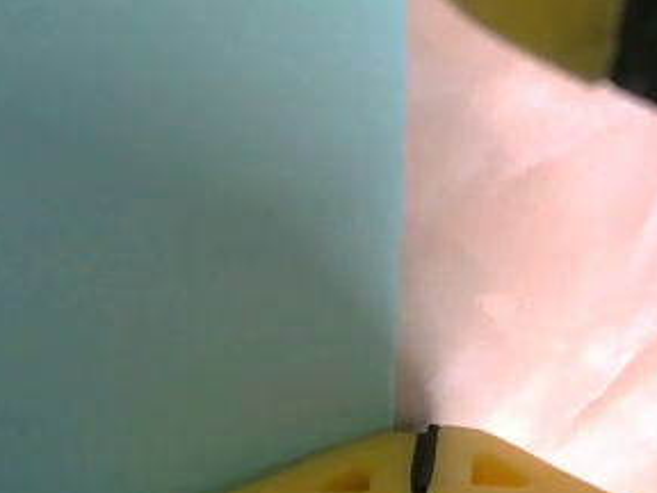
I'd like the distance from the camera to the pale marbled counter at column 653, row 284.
The depth is 109 millimeters.
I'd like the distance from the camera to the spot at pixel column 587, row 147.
The depth is 91 millimeters.
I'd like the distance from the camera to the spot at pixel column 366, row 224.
The depth is 79 millimeters.
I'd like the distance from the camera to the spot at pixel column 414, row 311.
The depth is 87 millimeters.
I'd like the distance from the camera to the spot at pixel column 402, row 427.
The depth is 94 millimeters.
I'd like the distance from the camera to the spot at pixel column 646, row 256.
The depth is 106 millimeters.
